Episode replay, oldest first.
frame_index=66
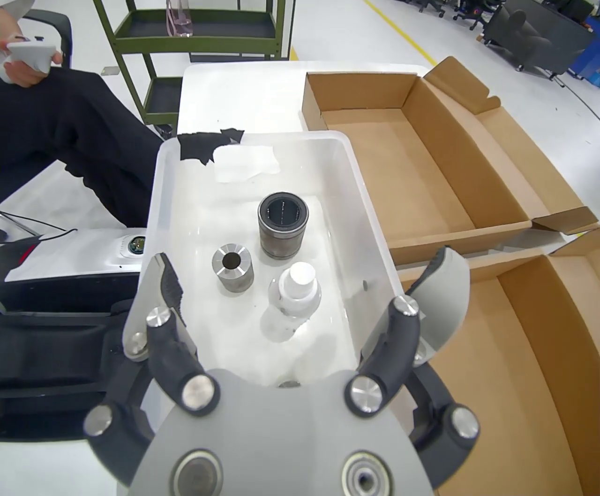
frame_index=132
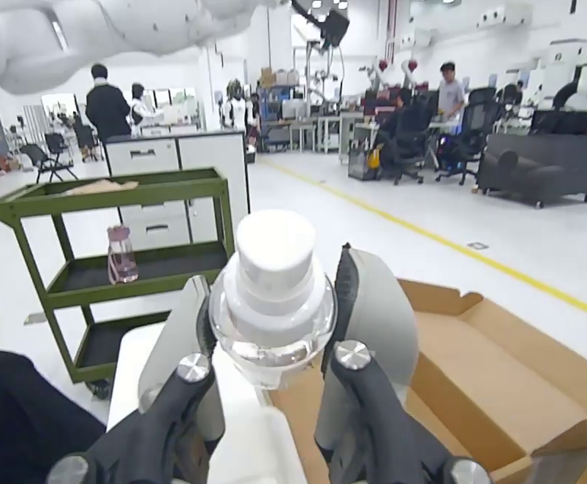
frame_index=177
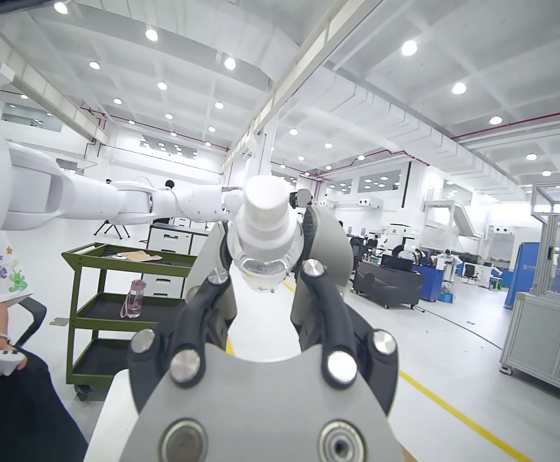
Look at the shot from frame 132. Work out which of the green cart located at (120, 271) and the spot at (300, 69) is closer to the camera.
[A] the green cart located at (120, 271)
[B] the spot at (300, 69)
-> A
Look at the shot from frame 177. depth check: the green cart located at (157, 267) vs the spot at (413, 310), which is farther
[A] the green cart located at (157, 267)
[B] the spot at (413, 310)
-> B
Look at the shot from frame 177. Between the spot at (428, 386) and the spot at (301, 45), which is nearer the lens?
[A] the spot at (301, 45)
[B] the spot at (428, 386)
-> B
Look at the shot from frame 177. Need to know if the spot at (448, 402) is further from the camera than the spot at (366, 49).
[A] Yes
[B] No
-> B
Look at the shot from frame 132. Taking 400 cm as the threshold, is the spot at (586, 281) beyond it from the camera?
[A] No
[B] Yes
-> A
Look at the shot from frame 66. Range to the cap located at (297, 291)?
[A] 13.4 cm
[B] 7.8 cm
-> A
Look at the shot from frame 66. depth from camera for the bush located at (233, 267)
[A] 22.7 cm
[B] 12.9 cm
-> A
